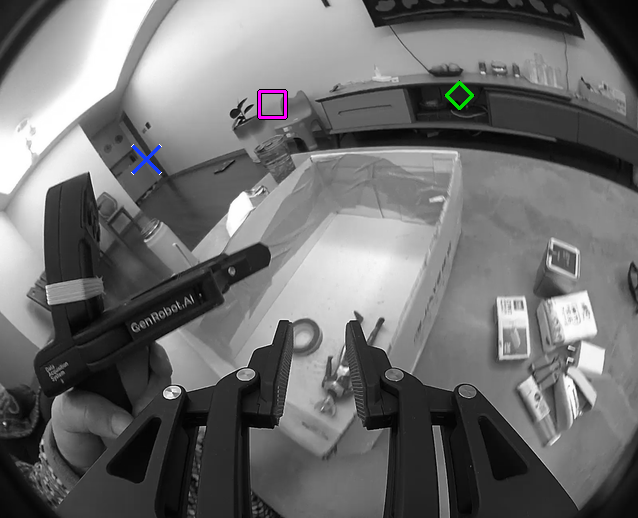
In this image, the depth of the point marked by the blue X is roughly 144.5 inches.
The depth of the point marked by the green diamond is 44.3 inches.
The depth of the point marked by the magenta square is 75.9 inches.
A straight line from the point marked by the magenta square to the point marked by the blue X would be 136.5 inches long.
